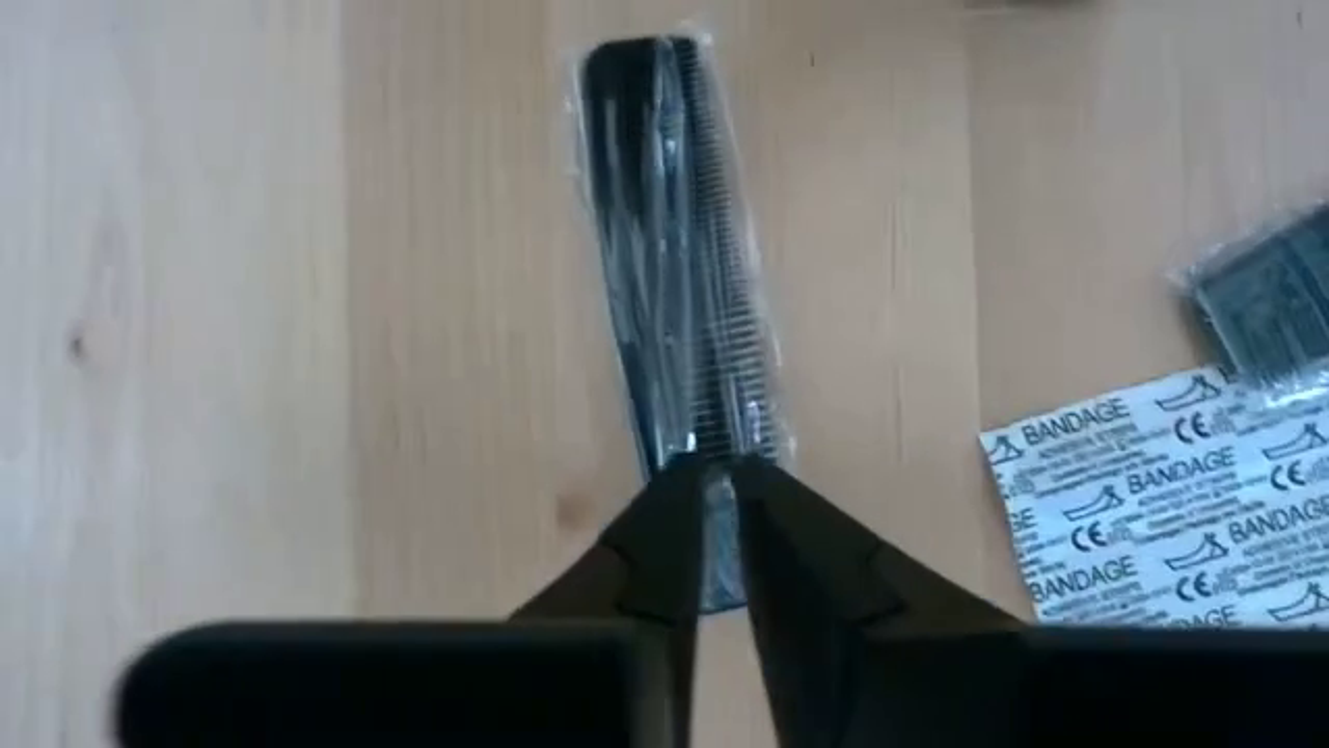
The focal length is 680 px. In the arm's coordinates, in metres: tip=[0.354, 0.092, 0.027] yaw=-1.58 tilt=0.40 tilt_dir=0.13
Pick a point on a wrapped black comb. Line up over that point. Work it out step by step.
Wrapped black comb: pixel (684, 439)
Where the gripper would land: (720, 460)
Gap right in the picture ≈ -0.007 m
Gap up in the picture ≈ 0.005 m
Picture right, in the arm's axes = (cos(yaw), sin(yaw)) = (cos(-1.58), sin(-1.58)) = (-0.009, -1.000)
Picture up, in the arm's axes = (-sin(yaw), cos(yaw)) = (1.000, -0.009)
Move = gap right × picture right + gap up × picture up = -0.007 × (-0.009, -1.000) + 0.005 × (1.000, -0.009) = (0.005, 0.007) m
New position = tip + move = (0.354, 0.092) + (0.005, 0.007) = (0.359, 0.099) m
Distance to move = √(0.005² + 0.007²) = 0.009 m
Already lined up (within 0.02 m)? 0.009 < 0.02, so yes
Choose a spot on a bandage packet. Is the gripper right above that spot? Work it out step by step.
Bandage packet: pixel (1153, 489)
Where the gripper would land: (720, 460)
Gap right in the picture ≈ 0.094 m
Gap up in the picture ≈ -0.005 m
Picture right, in the arm's axes = (cos(yaw), sin(yaw)) = (cos(-1.58), sin(-1.58)) = (-0.009, -1.000)
Picture up, in the arm's axes = (-sin(yaw), cos(yaw)) = (1.000, -0.009)
Move = gap right × picture right + gap up × picture up = 0.094 × (-0.009, -1.000) + (-0.005) × (1.000, -0.009) = (-0.006, -0.094) m
New position = tip + move = (0.354, 0.092) + (-0.006, -0.094) = (0.348, -0.002) m
Distance to move = √((-0.006)² + (-0.094)²) = 0.094 m
Lined up (within 0.02 m)? 0.094 ≥ 0.02, so no
